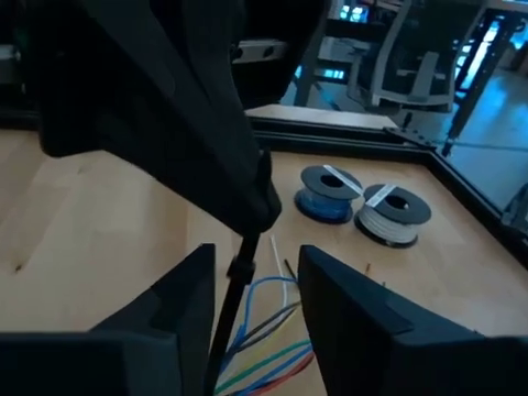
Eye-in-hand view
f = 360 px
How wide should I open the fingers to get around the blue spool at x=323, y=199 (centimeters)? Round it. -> 5 centimeters or so.
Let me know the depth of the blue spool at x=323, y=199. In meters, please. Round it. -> Maybe 0.37 meters.
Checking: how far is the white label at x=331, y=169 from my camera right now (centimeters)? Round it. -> Close to 41 centimeters.
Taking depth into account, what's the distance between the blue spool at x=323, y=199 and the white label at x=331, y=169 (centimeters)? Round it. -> I get 5 centimeters.
